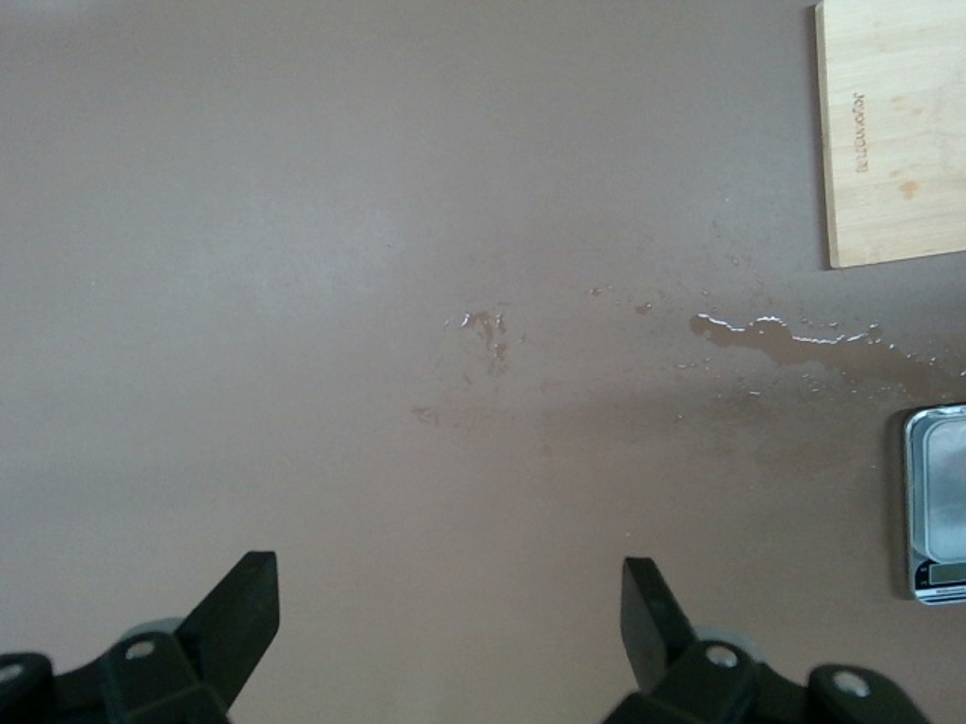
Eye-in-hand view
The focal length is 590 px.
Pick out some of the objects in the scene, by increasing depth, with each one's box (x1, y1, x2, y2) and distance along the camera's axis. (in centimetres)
wooden cutting board: [817, 0, 966, 267], 52.5 cm
digital kitchen scale: [904, 406, 966, 605], 54.2 cm

